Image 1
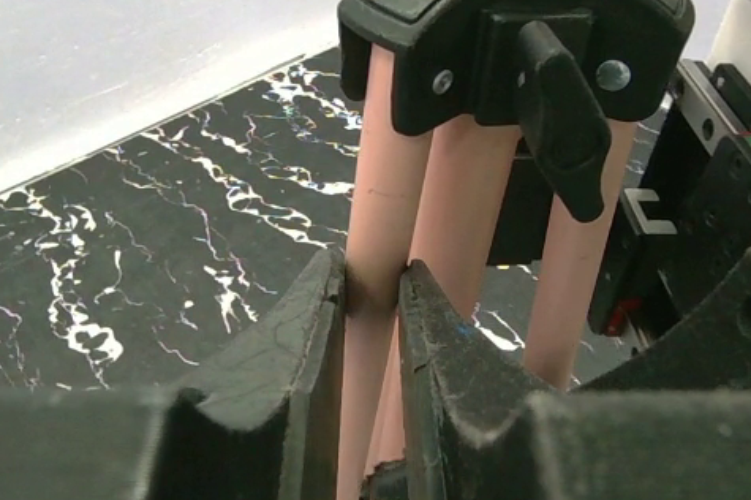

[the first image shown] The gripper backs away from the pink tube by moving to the left.
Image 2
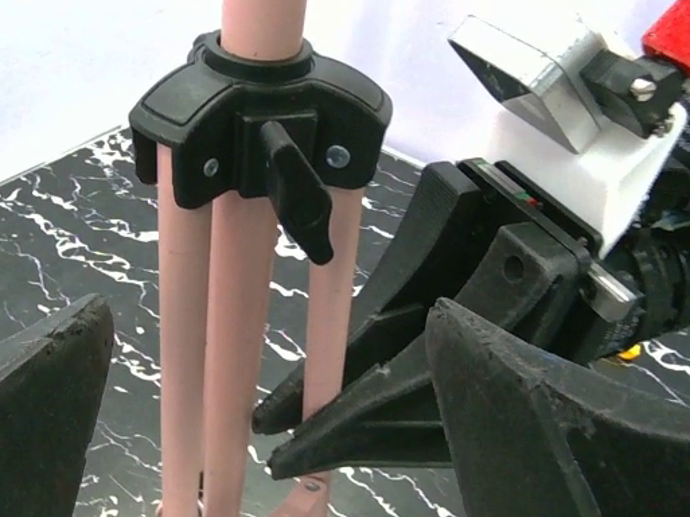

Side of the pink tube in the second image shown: left.
